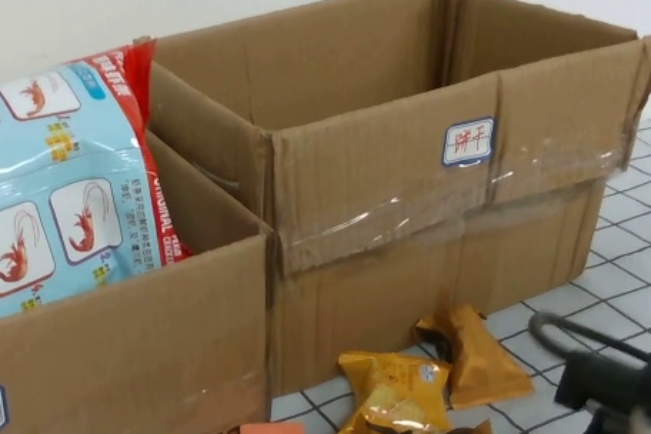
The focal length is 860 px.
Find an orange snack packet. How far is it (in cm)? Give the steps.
Location: (486, 377)
Endpoints: (450, 310), (495, 401)
Size in the image = sqrt((495 - 450)**2 + (401 - 310)**2) = 102 px
Physical size ~ 6.7 cm
Distance = focal length * physical size / size in the image = 860 * 6.7 / 102 = 56.5 cm
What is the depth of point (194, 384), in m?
0.452
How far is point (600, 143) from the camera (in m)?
0.562
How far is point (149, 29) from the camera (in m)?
0.585
